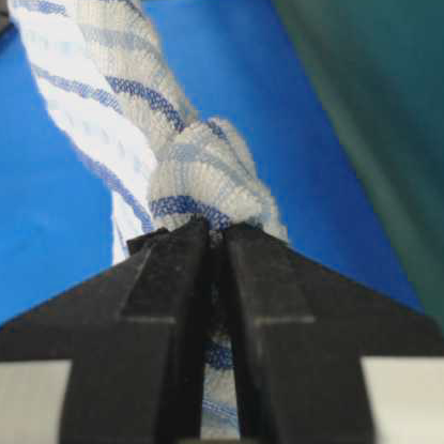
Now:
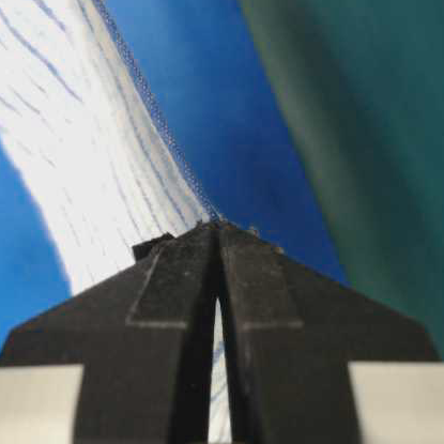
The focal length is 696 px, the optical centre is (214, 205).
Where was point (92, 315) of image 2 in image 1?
on the gripper
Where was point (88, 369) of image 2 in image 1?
on the gripper
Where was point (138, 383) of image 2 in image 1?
on the gripper
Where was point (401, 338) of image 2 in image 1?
on the gripper
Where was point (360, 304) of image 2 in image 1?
on the gripper
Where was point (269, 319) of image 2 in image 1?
on the gripper
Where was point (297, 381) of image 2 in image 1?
on the gripper
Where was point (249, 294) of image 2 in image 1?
on the gripper
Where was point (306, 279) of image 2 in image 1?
on the gripper
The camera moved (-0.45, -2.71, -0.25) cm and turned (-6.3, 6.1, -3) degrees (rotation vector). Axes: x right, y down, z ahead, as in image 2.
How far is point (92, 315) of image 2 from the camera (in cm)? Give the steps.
Match in image 1: it moves with the camera, so can't triangulate
Depth by eye ≈ 9.1 cm
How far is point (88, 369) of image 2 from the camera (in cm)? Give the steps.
Match in image 1: it moves with the camera, so can't triangulate
Depth by eye ≈ 7.9 cm
